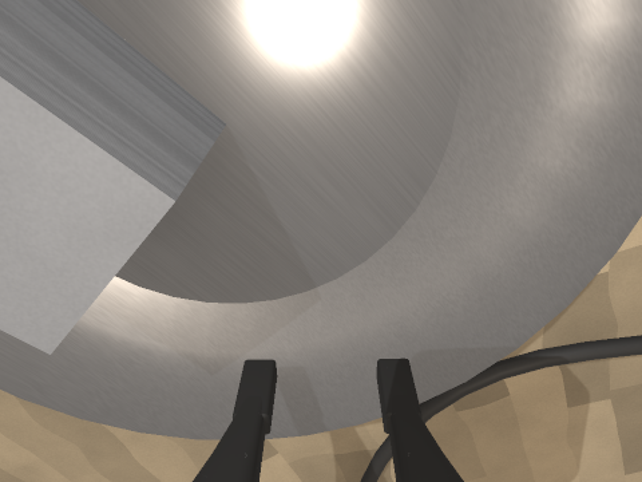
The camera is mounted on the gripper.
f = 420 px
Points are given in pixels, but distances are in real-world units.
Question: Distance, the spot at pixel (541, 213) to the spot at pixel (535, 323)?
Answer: Estimated: 1.3 inches.

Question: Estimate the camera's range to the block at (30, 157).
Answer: About 2.6 inches from the camera.

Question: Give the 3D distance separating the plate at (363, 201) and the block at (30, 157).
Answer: Straight line: 3.2 inches.

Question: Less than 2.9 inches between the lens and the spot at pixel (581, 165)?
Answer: no

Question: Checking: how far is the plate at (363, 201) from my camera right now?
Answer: Its depth is about 4.8 inches.

